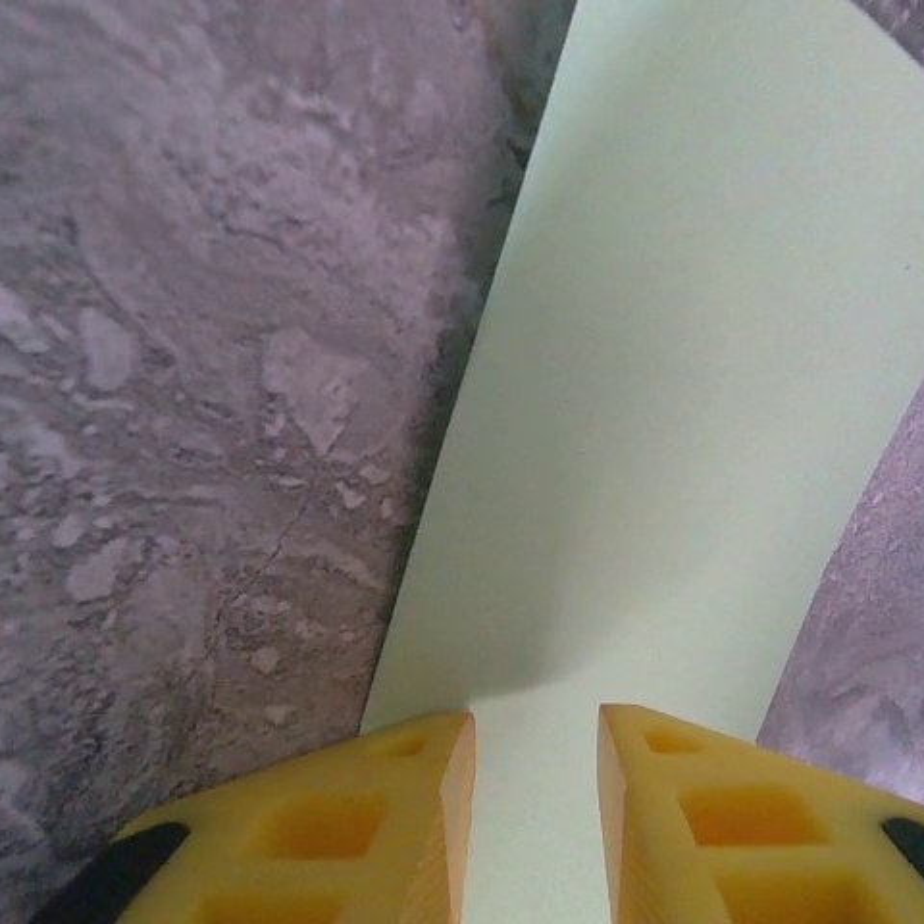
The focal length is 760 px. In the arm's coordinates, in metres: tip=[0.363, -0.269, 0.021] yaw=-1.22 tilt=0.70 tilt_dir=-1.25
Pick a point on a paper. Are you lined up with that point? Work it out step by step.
Paper: pixel (763, 216)
Where the gripper would land if it went straight down: (503, 724)
Offset right in the image ~ 0.039 m
Offset up in the image ~ 0.058 m
Image right, in the arm's axes = (cos(yaw), sin(yaw)) = (cos(-1.22), sin(-1.22)) = (0.344, -0.939)
Image up, in the arm's axes = (-sin(yaw), cos(yaw)) = (0.939, 0.344)
Move = offset right * image right + offset up * image up = 0.039 * (0.344, -0.939) + 0.058 * (0.939, 0.344) = (0.068, -0.017) m
Target = tip + move = (0.363, -0.269) + (0.068, -0.017) = (0.431, -0.286) m
Length of the move = sqrt(0.068**2 + (-0.017)**2) = 0.070 m
Lined up (within 0.02 m)? 0.070 >= 0.02, so no
